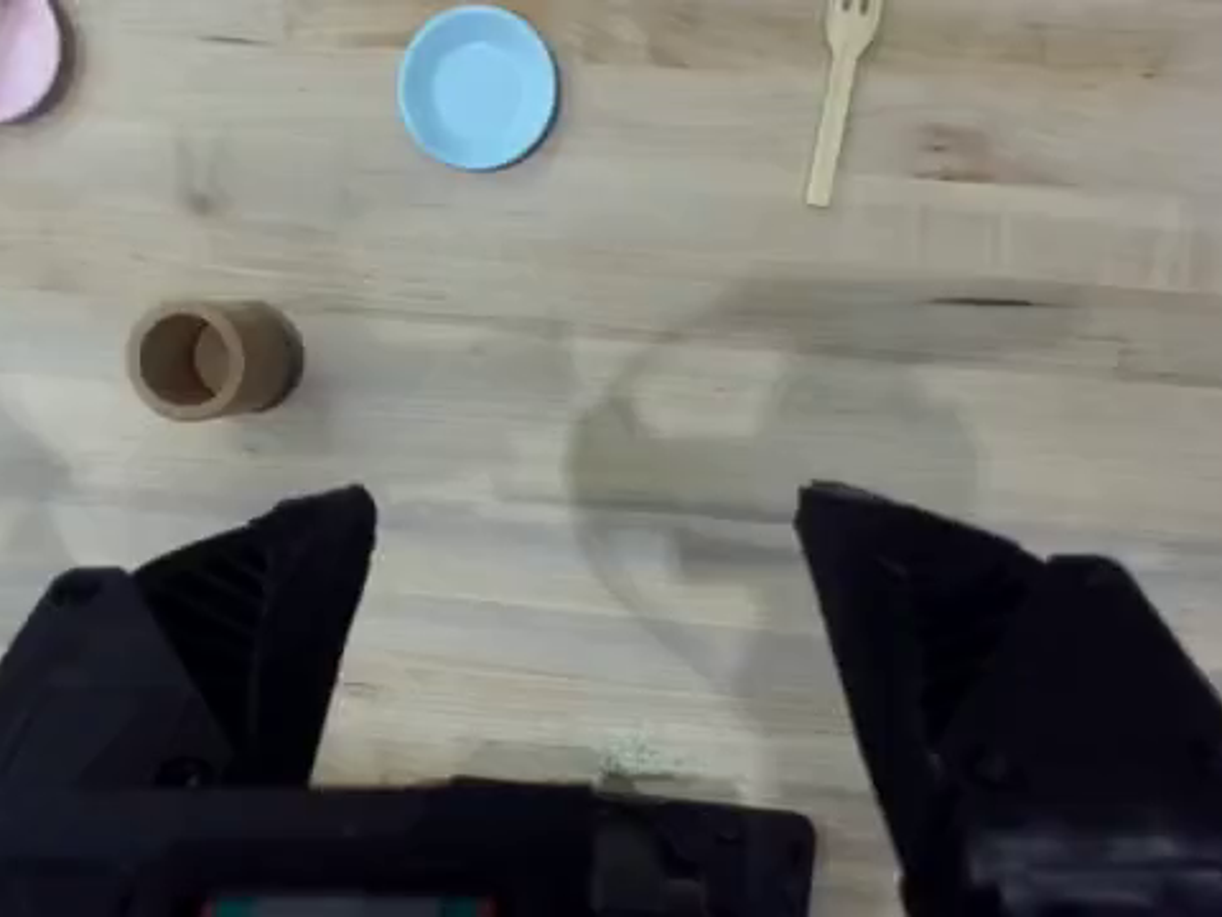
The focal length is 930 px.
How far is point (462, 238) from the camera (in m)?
0.480
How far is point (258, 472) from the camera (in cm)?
50.0
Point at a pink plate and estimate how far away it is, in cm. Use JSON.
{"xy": [11, 77], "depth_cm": 48.2}
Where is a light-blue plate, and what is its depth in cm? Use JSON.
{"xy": [479, 67], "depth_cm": 46.7}
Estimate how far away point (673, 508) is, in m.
0.487
